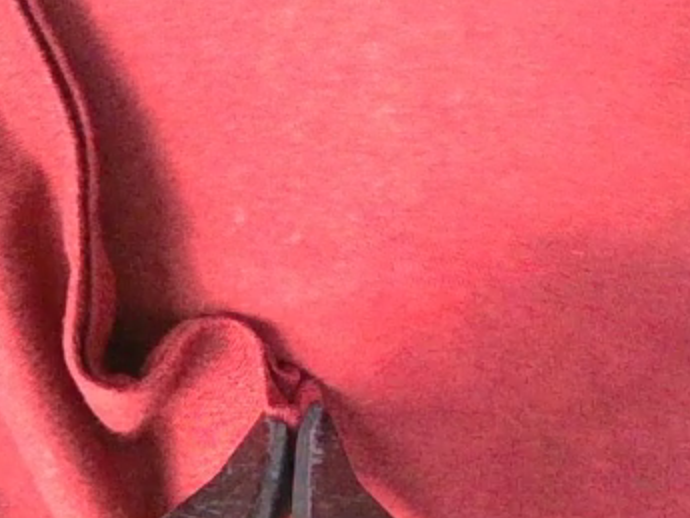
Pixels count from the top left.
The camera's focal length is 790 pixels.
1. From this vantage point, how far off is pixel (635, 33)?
It's roughly 107 millimeters from the lens.
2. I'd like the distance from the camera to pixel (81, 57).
Depth: 135 millimeters.
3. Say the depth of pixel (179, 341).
About 144 millimeters from the camera.
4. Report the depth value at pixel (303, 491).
Roughly 100 millimeters.
